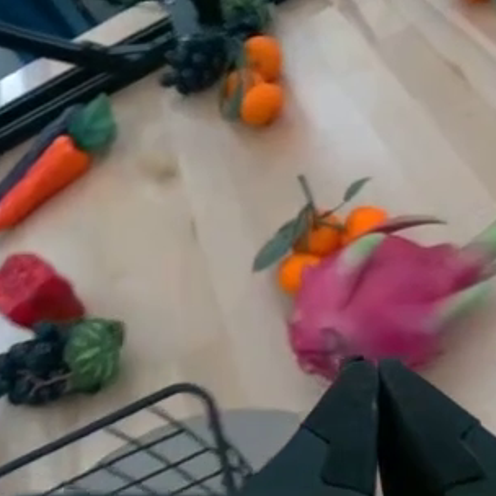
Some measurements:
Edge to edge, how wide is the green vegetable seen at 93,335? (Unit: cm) 4.1 cm
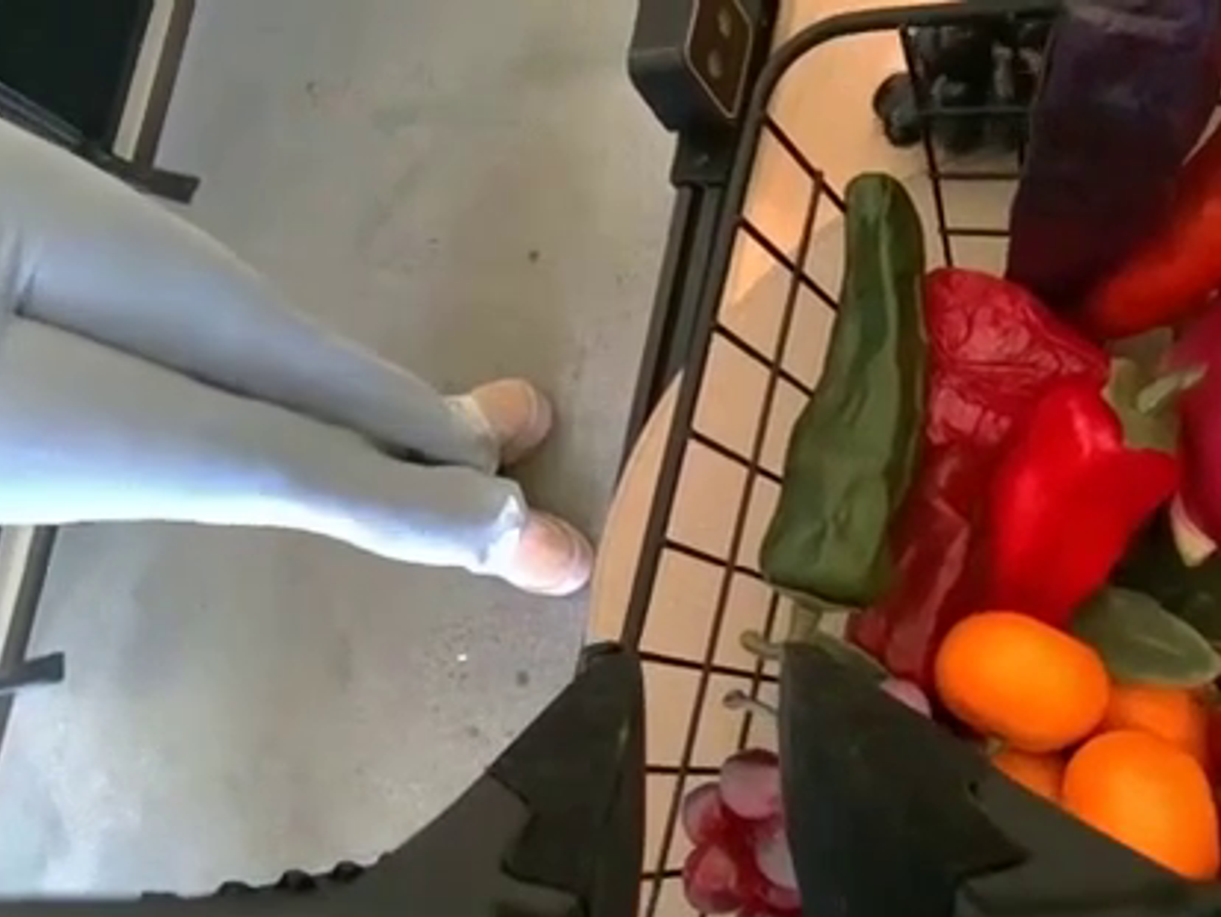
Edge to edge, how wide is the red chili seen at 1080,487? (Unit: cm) 3.8 cm
